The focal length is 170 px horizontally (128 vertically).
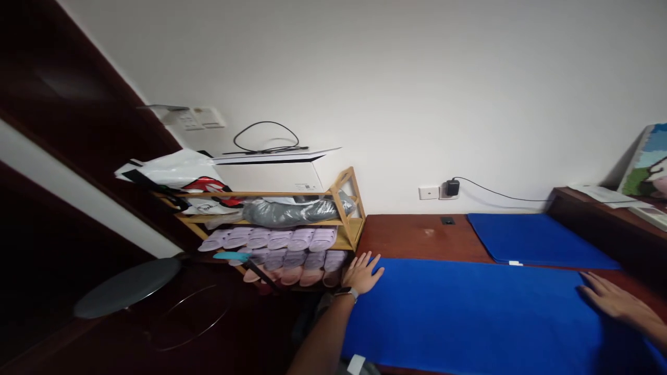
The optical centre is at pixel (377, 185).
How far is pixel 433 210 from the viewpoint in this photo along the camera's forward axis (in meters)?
0.820

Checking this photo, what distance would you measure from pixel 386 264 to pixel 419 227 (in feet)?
0.853

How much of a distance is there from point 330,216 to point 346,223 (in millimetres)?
64

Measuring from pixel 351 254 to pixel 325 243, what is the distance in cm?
20.9

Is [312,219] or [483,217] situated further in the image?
[483,217]

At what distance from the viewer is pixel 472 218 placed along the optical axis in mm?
789

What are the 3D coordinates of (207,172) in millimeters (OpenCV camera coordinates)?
(-569, -59, 559)

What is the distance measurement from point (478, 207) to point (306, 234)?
0.794 m

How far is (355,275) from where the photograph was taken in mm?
519

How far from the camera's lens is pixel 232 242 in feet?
2.481

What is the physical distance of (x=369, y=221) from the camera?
2.728ft

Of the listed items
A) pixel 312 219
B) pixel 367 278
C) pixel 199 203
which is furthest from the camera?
pixel 199 203

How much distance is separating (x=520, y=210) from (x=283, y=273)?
4.265 ft

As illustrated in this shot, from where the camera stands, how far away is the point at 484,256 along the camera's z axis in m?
0.579

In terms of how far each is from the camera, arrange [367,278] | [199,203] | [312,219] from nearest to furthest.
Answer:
[367,278] → [312,219] → [199,203]

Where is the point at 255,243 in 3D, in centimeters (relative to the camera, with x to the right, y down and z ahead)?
(-53.6, 33.2, 72.9)

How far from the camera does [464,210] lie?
0.806 m

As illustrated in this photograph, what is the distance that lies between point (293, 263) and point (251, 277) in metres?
0.332

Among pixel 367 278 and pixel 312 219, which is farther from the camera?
pixel 312 219

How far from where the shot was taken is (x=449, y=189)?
0.693 metres

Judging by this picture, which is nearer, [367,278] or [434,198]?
[367,278]

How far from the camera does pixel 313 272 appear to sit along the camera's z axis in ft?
2.905

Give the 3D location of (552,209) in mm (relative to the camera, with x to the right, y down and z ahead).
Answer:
(804, 145, 773)
